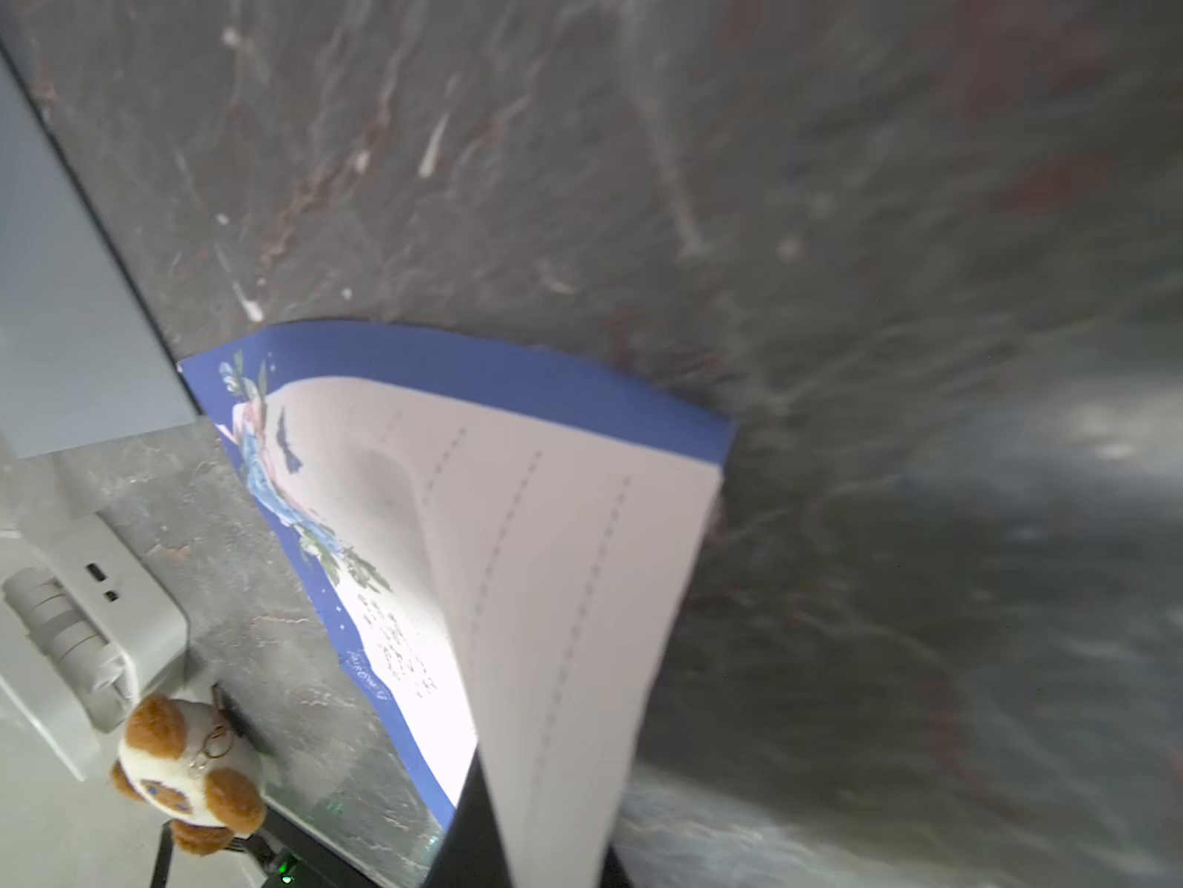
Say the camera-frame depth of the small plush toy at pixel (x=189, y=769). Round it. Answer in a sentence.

Seen from the camera, the small plush toy at pixel (x=189, y=769) lies at a depth of 0.23 meters.

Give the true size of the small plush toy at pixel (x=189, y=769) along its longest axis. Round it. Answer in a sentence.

The maximum extent of the small plush toy at pixel (x=189, y=769) is roughly 0.08 meters.

